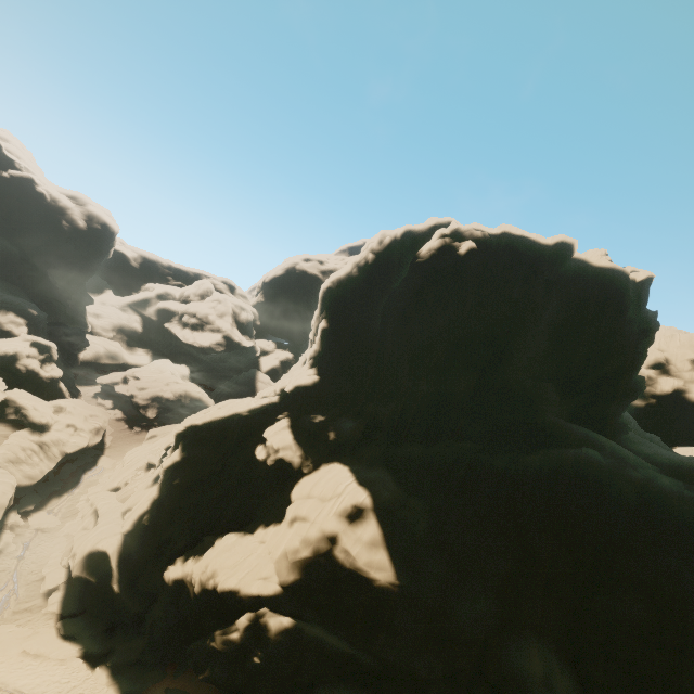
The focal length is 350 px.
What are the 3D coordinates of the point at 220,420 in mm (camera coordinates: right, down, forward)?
(-11821, 6849, 32469)

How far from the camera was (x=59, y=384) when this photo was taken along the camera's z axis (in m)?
50.2

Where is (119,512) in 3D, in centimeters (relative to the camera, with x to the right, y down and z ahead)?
(-2228, 1622, 3403)

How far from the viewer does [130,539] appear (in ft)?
102

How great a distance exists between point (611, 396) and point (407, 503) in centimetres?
2419

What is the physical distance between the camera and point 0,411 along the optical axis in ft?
131

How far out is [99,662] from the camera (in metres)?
26.0

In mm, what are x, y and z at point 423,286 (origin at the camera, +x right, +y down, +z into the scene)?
(6620, -5211, 30047)

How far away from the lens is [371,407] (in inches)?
1344

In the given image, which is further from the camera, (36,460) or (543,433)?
(36,460)

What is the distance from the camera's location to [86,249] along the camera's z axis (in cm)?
6912

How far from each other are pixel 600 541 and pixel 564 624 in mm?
6343

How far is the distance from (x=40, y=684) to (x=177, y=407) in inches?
1779

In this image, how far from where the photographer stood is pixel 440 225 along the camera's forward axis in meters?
33.3

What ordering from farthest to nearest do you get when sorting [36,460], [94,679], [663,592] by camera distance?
1. [36,460]
2. [94,679]
3. [663,592]

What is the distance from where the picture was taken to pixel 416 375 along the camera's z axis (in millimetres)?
34844

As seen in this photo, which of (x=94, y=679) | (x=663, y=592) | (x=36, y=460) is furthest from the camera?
(x=36, y=460)

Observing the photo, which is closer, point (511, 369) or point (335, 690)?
point (335, 690)

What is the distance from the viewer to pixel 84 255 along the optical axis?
69125mm

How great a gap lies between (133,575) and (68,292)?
6014 centimetres

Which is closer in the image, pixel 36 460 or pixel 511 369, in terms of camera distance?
pixel 511 369

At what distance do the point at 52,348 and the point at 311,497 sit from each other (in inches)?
1944

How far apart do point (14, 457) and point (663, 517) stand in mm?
58879
